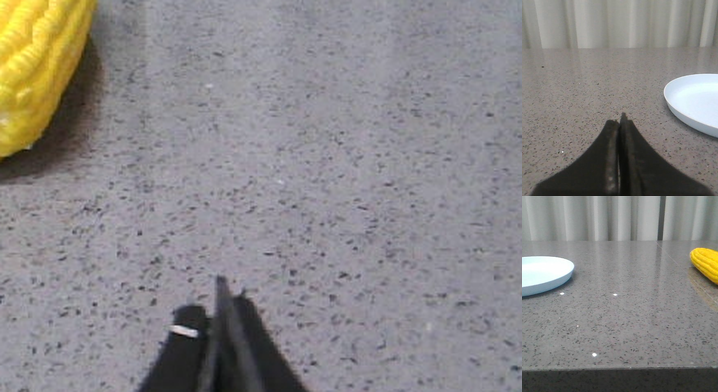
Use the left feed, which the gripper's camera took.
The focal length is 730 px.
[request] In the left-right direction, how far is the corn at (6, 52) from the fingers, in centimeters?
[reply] 7.1 centimeters to the left
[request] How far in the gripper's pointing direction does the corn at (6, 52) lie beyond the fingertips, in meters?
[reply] 0.146 meters
